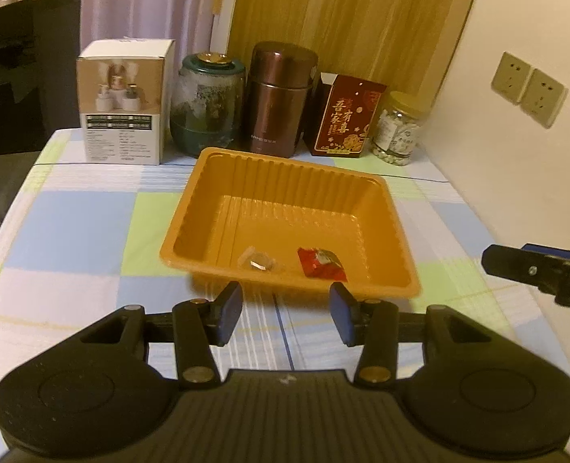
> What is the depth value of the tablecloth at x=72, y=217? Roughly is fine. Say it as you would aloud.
thirty-four centimetres
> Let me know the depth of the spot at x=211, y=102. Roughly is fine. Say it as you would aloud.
forty-two centimetres
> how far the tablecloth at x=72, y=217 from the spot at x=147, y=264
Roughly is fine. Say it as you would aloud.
fourteen centimetres
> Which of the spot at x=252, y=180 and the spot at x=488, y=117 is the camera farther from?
the spot at x=488, y=117
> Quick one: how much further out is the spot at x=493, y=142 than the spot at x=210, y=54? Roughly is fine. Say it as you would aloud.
eight centimetres
